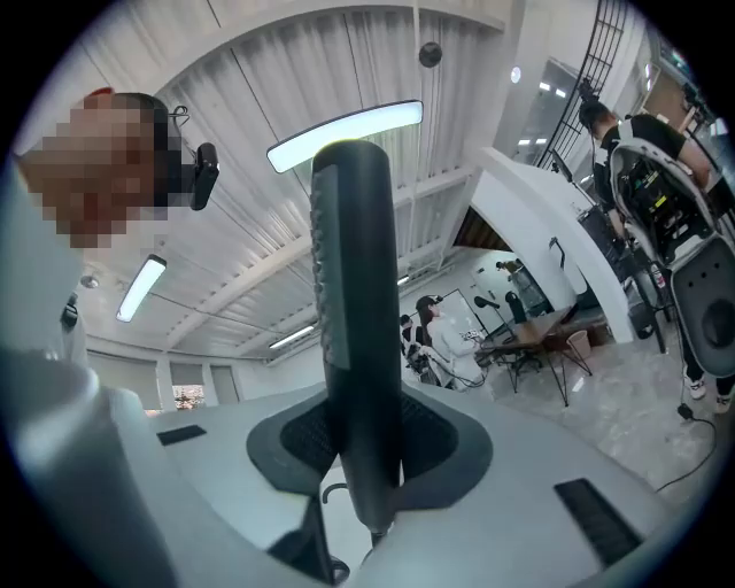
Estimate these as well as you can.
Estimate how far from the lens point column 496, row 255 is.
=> The depth is 16.2 ft.
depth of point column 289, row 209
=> 5.2 ft from the camera.
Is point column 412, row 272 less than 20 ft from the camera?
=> yes
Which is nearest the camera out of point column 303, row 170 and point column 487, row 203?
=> Closer: point column 303, row 170
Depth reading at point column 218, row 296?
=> It's roughly 6.2 ft from the lens.
